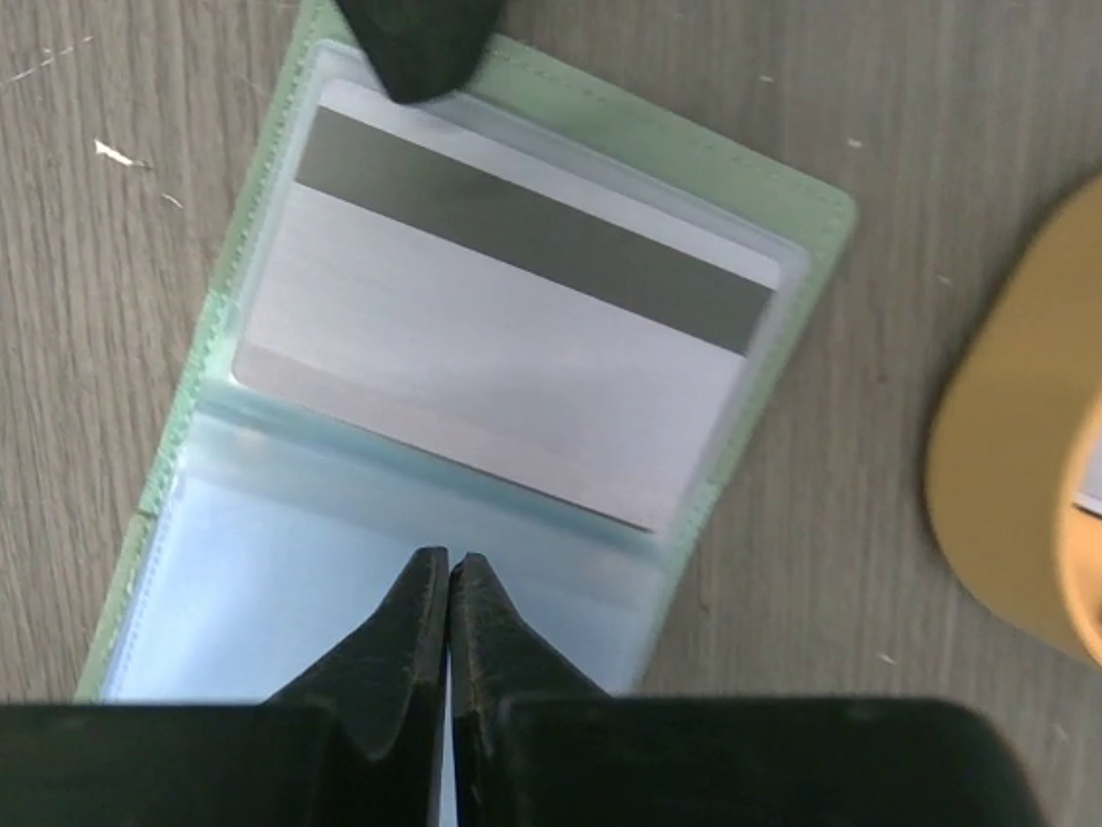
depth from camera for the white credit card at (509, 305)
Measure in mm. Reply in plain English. The distance from the camera to the white credit card at (509, 305) is 152 millimetres.
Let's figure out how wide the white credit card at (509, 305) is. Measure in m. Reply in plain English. A grasp on the white credit card at (509, 305) requires a jaw opening of about 0.060 metres.
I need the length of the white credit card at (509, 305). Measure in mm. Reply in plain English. At full length, the white credit card at (509, 305) measures close to 94 millimetres.
